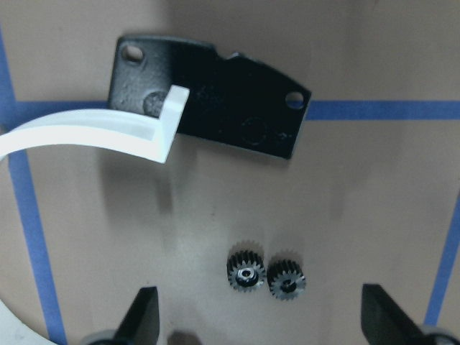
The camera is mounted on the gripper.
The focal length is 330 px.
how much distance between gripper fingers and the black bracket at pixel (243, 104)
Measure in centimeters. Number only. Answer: 9.0
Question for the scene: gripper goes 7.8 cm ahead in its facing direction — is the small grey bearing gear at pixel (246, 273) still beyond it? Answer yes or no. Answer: No.
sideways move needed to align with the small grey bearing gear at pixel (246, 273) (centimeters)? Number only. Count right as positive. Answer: -0.4
